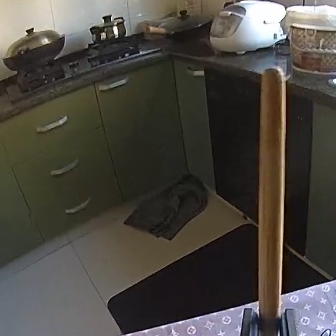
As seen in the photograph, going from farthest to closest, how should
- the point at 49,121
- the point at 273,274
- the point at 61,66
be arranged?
the point at 61,66
the point at 49,121
the point at 273,274

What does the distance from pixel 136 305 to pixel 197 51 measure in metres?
1.118

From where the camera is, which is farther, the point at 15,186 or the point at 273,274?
the point at 15,186

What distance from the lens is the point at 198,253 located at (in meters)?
1.597

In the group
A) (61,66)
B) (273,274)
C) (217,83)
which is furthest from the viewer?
(61,66)

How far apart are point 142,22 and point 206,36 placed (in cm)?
44.7

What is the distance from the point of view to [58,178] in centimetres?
168.8

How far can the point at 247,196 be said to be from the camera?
5.169ft

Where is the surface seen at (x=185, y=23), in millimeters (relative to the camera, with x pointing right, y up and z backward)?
(55, 755, -1798)

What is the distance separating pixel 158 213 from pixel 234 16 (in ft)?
3.426

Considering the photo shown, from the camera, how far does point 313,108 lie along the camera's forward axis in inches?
39.99

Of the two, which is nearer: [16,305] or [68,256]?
[16,305]

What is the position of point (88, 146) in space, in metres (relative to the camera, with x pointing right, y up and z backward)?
(-0.382, 0.109, -1.701)

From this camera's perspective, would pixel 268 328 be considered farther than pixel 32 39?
No

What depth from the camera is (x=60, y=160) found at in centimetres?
166.0

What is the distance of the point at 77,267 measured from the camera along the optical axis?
1.699 m

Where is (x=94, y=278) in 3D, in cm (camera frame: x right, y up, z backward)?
(-35.8, -49.2, -161.7)

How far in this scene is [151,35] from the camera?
200.2cm

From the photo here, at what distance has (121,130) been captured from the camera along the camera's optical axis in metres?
1.755

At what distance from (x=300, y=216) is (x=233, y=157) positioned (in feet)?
1.360

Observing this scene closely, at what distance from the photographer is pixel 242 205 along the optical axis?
1644mm

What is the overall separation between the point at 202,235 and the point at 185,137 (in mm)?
540

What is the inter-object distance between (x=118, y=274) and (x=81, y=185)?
469mm
